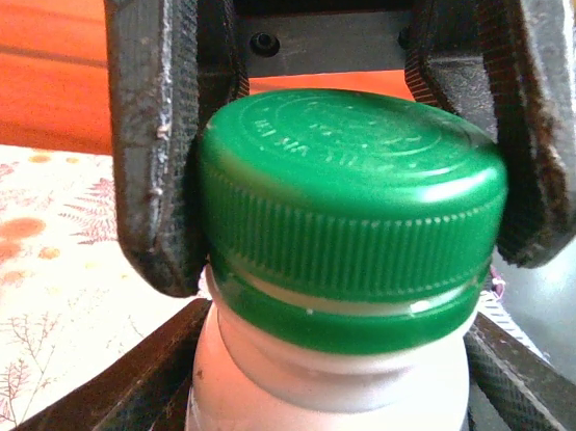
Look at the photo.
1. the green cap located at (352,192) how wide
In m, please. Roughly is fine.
0.04 meters, roughly.
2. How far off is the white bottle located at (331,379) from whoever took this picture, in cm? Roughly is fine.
Estimated at 6 centimeters.
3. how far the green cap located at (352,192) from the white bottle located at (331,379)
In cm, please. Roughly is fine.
It comes to 3 centimeters.
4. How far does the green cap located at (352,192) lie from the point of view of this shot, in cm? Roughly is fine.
That's 5 centimeters.
